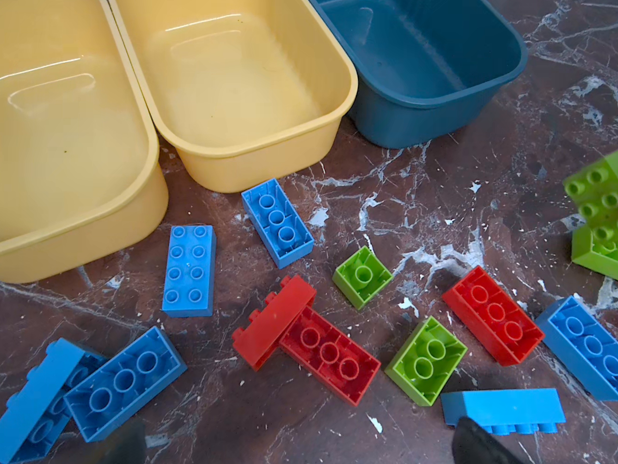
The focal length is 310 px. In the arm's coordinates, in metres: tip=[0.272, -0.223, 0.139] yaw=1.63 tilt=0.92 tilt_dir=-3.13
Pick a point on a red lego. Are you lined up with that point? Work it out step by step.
Red lego: pixel (501, 326)
Spot straight below the gripper: (282, 430)
Gap right in the picture ≈ 0.160 m
Gap up in the picture ≈ 0.064 m
Picture right, in the arm's axes = (cos(yaw), sin(yaw)) = (cos(1.63), sin(1.63)) = (-0.059, 0.998)
Picture up, in the arm's axes = (-sin(yaw), cos(yaw)) = (-0.998, -0.059)
Move = gap right × picture right + gap up × picture up = 0.160 × (-0.059, 0.998) + 0.064 × (-0.998, -0.059) = (-0.073, 0.156) m
Goal = tip + move = (0.272, -0.223) + (-0.073, 0.156) = (0.199, -0.067) m
Distance to move = √((-0.073)² + 0.156²) = 0.172 m
Lined up (within 0.02 m)? 0.172 ≥ 0.02, so no
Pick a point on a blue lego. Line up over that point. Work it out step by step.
Blue lego: pixel (144, 368)
Spot straight below the gripper: (282, 430)
Gap right in the picture ≈ -0.092 m
Gap up in the picture ≈ 0.035 m
Picture right, in the arm's axes = (cos(yaw), sin(yaw)) = (cos(1.63), sin(1.63)) = (-0.059, 0.998)
Picture up, in the arm's axes = (-sin(yaw), cos(yaw)) = (-0.998, -0.059)
Move = gap right × picture right + gap up × picture up = -0.092 × (-0.059, 0.998) + 0.035 × (-0.998, -0.059) = (-0.030, -0.094) m
Goal = tip + move = (0.272, -0.223) + (-0.030, -0.094) = (0.242, -0.317) m
Distance to move = √((-0.030)² + (-0.094)²) = 0.099 m
Lined up already (within 0.02 m)? 0.099 ≥ 0.02, so no
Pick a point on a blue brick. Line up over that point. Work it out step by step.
Blue brick: pixel (591, 353)
Spot straight below the gripper: (282, 430)
Gap right in the picture ≈ 0.220 m
Gap up in the picture ≈ 0.045 m
Picture right, in the arm's axes = (cos(yaw), sin(yaw)) = (cos(1.63), sin(1.63)) = (-0.059, 0.998)
Picture up, in the arm's axes = (-sin(yaw), cos(yaw)) = (-0.998, -0.059)
Move = gap right × picture right + gap up × picture up = 0.220 × (-0.059, 0.998) + 0.045 × (-0.998, -0.059) = (-0.058, 0.217) m
Goal = tip + move = (0.272, -0.223) + (-0.058, 0.217) = (0.214, -0.006) m
Distance to move = √((-0.058)² + 0.217²) = 0.225 m
Lined up already (within 0.02 m)? 0.225 ≥ 0.02, so no
